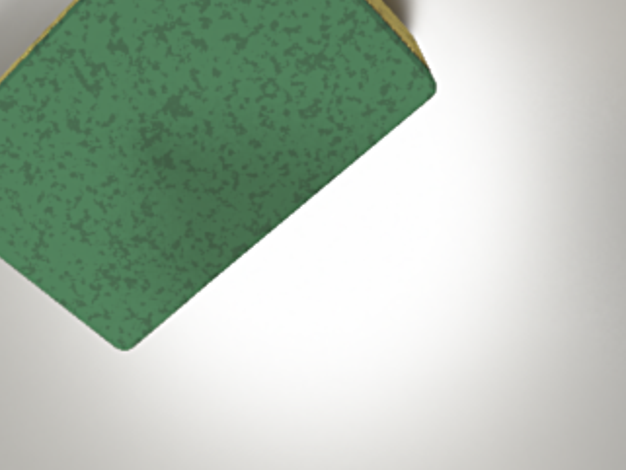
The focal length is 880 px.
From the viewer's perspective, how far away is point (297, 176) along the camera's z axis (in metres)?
0.20

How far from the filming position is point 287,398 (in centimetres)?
27.4

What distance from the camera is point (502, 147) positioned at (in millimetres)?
235

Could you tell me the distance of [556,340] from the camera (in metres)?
0.27

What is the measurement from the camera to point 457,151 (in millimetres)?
235

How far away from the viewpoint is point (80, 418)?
275 mm

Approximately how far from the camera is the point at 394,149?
0.769 ft
